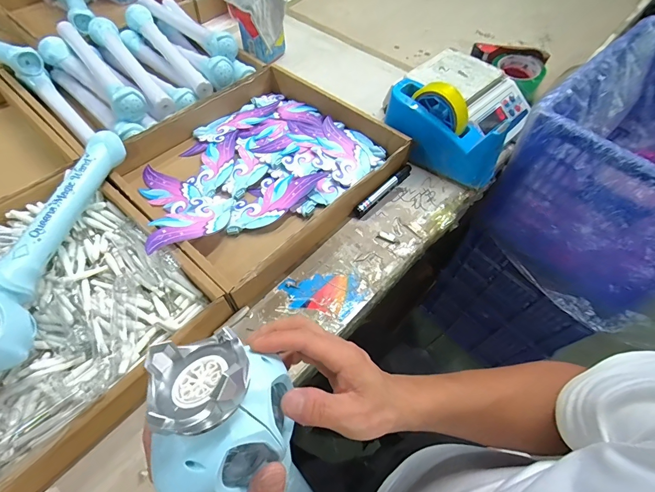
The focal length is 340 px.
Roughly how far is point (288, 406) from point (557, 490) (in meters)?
0.182

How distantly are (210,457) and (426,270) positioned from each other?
914mm

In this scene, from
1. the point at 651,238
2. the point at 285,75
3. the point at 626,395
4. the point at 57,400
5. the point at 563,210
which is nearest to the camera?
the point at 626,395

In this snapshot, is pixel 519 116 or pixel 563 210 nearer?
pixel 563 210

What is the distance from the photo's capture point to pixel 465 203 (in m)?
0.561

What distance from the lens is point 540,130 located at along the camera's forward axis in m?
0.549

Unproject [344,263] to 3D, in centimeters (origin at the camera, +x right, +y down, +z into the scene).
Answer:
(2.4, 2.5, 49.1)

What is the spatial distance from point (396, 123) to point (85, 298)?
526 millimetres

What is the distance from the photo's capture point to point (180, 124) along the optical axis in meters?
0.606

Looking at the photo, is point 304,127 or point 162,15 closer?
point 304,127

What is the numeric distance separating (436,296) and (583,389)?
0.812 meters

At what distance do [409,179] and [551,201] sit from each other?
0.847ft

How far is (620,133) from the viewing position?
35.26 inches

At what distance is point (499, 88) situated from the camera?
629 millimetres

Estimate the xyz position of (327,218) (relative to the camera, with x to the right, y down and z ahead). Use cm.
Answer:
(0.0, -3.9, 48.1)

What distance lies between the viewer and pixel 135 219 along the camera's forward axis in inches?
18.45

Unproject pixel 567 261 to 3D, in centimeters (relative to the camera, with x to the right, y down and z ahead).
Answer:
(39.9, 2.7, 56.8)

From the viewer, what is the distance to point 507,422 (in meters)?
0.319

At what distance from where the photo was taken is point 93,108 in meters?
0.626

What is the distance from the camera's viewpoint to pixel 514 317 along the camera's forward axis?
873 mm

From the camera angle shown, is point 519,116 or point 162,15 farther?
point 162,15

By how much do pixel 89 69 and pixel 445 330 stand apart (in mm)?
1153

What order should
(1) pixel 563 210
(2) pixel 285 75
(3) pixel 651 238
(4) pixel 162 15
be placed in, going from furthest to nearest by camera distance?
1. (4) pixel 162 15
2. (2) pixel 285 75
3. (1) pixel 563 210
4. (3) pixel 651 238
